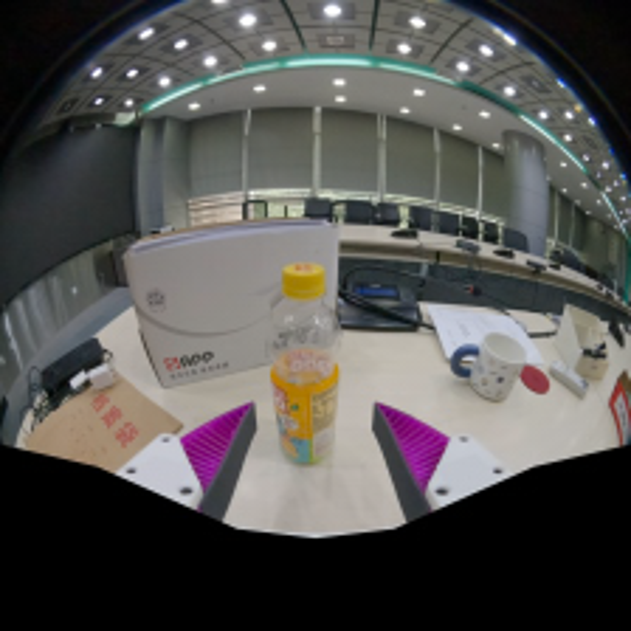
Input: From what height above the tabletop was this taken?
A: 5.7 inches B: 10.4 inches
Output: B
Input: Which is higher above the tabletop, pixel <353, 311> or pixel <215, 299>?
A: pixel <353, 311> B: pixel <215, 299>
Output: B
